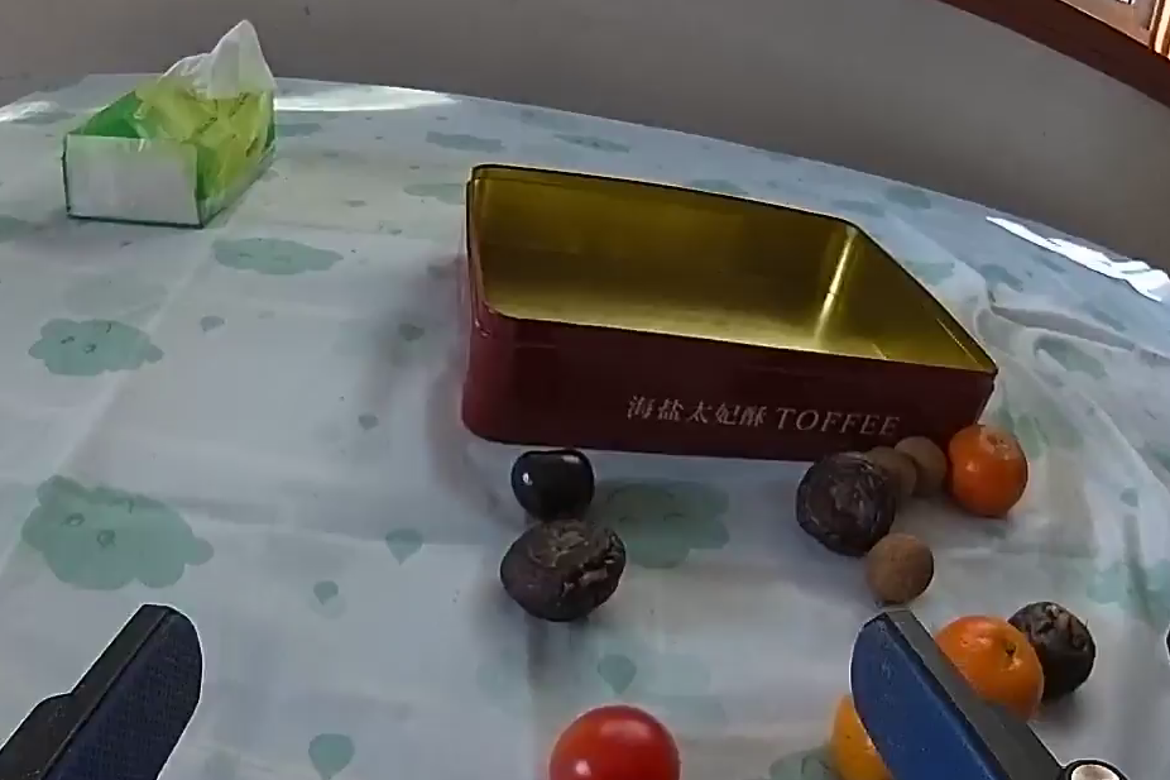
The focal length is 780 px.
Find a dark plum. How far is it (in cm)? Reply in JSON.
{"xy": [554, 482], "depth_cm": 24.9}
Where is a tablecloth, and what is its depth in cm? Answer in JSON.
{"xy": [17, 441], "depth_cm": 24.2}
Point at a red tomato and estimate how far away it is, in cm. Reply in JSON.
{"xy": [613, 766], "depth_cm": 15.9}
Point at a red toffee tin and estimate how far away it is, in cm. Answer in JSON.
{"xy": [724, 403], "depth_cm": 28.9}
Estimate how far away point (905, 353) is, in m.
0.383
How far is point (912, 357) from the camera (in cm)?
37.6
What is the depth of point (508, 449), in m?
0.287
